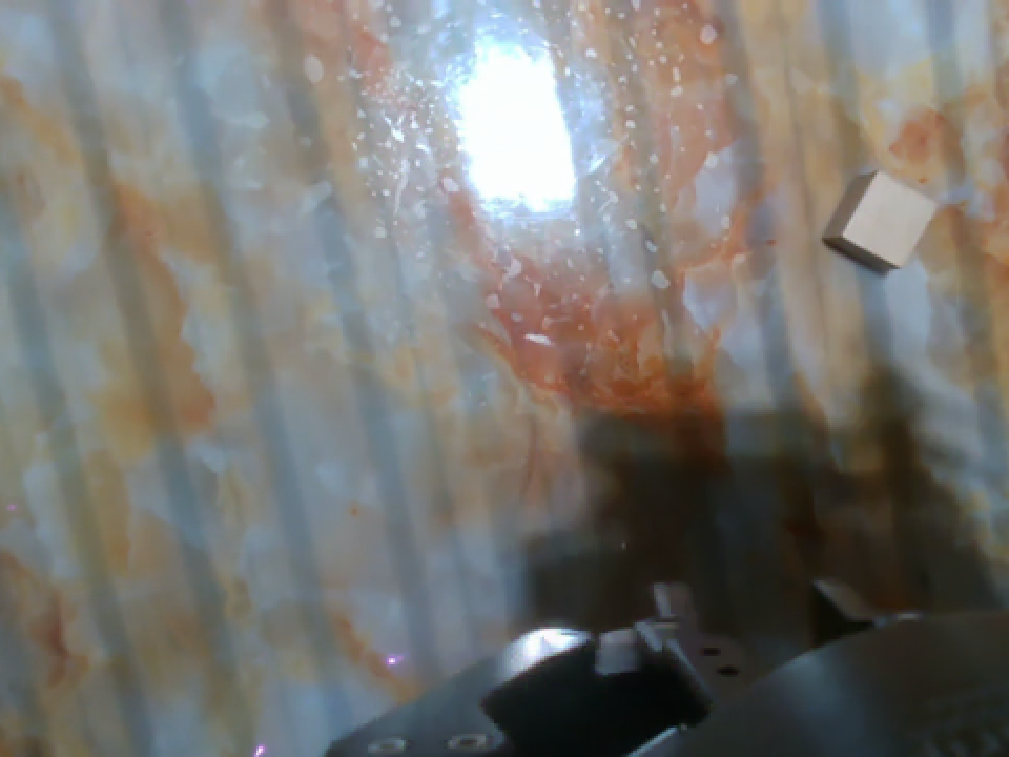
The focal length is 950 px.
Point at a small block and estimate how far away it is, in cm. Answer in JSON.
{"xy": [883, 213], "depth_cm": 39.2}
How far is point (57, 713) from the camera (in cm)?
43.4
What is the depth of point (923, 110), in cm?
41.4
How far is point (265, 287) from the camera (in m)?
0.41
